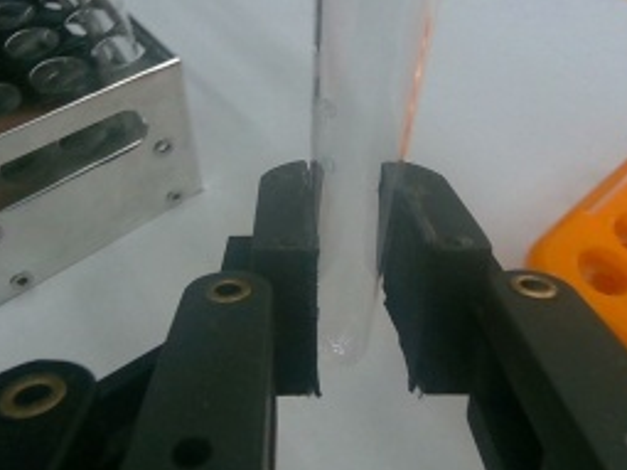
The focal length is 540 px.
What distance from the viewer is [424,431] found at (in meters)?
0.19

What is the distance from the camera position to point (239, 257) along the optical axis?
0.289 ft

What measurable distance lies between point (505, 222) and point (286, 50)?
0.16 metres

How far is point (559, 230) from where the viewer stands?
182 millimetres

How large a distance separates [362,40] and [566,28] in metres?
0.33

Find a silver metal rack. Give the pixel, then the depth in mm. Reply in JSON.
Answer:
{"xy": [70, 153], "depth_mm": 200}

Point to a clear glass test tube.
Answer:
(374, 55)

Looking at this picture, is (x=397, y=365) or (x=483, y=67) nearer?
(x=397, y=365)

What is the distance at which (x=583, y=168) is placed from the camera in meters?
0.27

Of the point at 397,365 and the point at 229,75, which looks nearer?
the point at 397,365

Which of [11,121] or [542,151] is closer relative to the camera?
[11,121]

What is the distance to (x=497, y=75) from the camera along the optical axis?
0.31 meters

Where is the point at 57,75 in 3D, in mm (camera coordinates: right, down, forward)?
(-89, -56, 183)

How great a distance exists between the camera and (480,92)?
0.30 m

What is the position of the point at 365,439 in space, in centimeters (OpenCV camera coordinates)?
(1.8, 7.0, 18.6)

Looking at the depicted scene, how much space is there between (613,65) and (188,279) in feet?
0.91

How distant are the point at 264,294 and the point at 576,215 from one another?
5.94 inches

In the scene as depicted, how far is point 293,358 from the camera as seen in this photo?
81mm

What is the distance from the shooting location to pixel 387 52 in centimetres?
6.8
